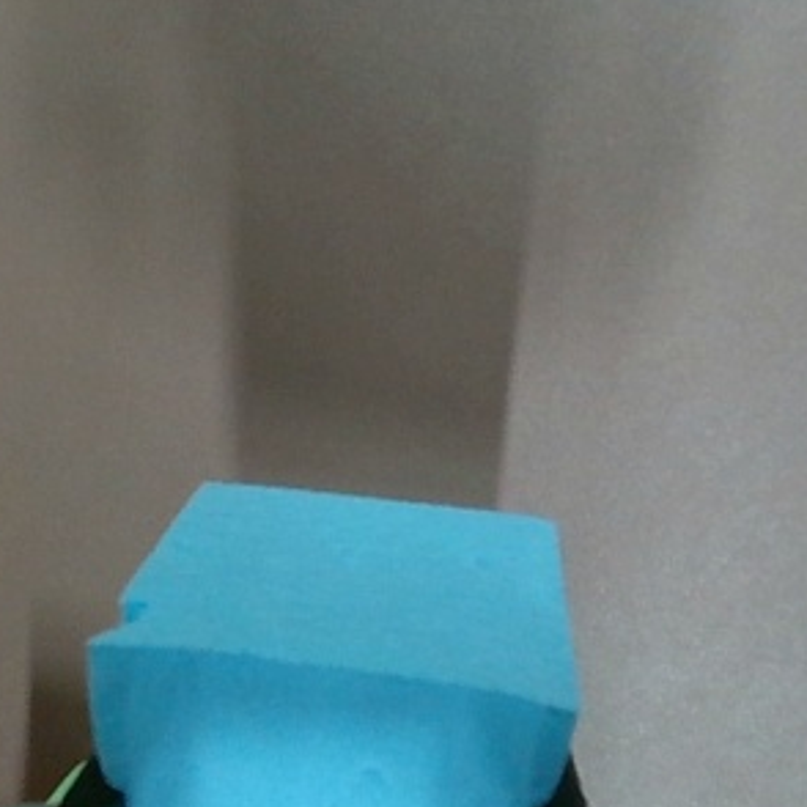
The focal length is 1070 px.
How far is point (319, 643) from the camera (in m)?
0.13
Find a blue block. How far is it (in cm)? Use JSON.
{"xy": [333, 682], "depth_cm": 12.4}
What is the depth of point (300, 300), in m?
0.24
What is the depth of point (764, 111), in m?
0.22
